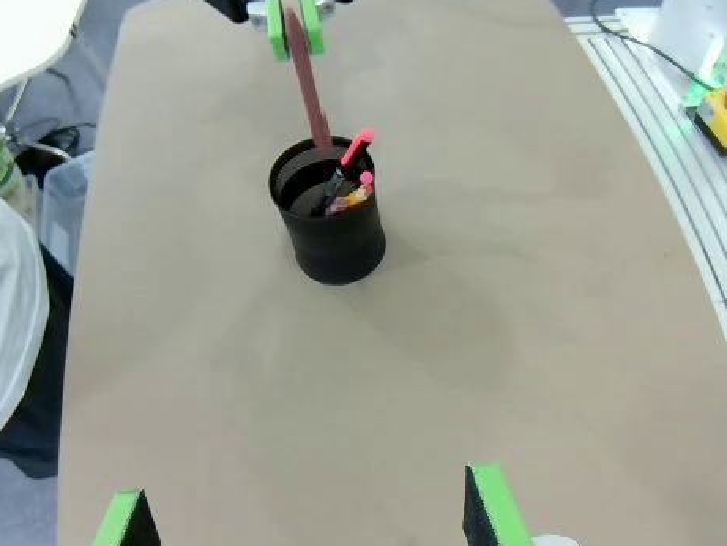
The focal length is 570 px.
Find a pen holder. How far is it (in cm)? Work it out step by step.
Pixel: (338, 246)
Opposite edges: (303, 143), (358, 280)
Size in the image = √((358 − 303)² + (280 − 143)²) = 148 px
True size ≈ 12.5 cm
Depth = focal length × true size ÷ size in the image = 570 × 12.5 ÷ 148 = 48.1 cm
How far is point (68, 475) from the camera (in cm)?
47.8
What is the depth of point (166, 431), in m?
0.48
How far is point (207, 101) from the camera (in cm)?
63.6
